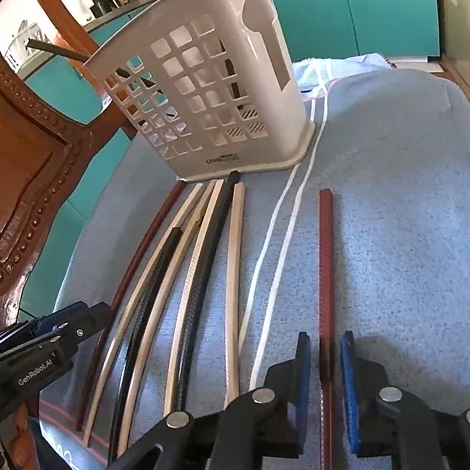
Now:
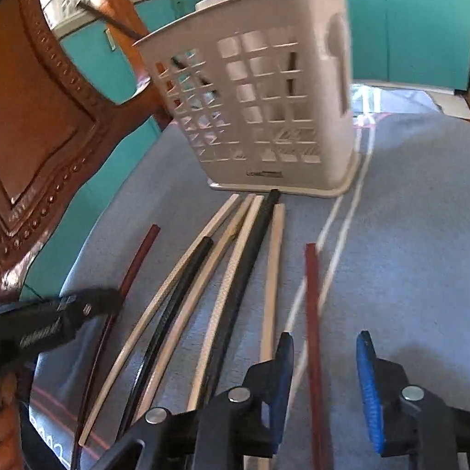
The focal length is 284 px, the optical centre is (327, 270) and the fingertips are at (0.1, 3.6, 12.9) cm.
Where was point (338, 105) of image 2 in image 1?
[276, 78]
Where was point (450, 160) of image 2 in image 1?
[402, 108]
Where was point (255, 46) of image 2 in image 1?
[183, 40]
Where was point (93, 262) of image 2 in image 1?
[80, 275]
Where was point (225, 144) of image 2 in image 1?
[180, 137]
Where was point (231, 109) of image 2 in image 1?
[177, 103]
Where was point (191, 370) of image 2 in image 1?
[166, 362]
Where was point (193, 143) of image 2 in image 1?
[155, 143]
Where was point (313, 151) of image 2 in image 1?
[258, 126]
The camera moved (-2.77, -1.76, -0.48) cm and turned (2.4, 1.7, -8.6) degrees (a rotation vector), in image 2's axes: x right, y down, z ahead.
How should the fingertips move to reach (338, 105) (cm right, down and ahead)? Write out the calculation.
In image 1: (276, 78)
Lens distortion: too large to triangulate
Depth by eye ≈ 16.1 cm
Right of the camera ≈ 0.7 cm
Down from the camera ≈ -10.6 cm
From the fingertips = (right, down, depth) − fingertips = (0.7, -10.6, 16.1) − (0.1, 3.6, 12.9) = (0.6, -14.2, 3.2) cm
Between the fingers? no
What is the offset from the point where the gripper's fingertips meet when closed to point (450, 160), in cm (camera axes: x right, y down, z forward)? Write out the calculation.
In image 1: (402, 108)
Lens distortion: significant, but it mostly cancels in the depth
Without the rotation = (402, 108) rotated by (-2.4, -1.7, 8.6) degrees = (413, 137)
Shift in x = 413 − 450 = -37 px
Pixels from centre = 413 − 327 = 86 px
Depth = (focal length × move right − pixels from centre × move ahead) ÷ shift = (284 × (-2.77) − 86 × (-0.48)) ÷ (-37) = (-786.68 − (-41.28)) ÷ (-37) = -745.4 ÷ (-37) = 20.1 cm
Right of the camera ≈ 9.9 cm
Down from the camera ≈ -8.9 cm
From the fingertips = (right, down, depth) − fingertips = (9.9, -8.9, 20.1) − (0.1, 3.6, 12.9) = (9.8, -12.5, 7.2) cm
Between the fingers? no
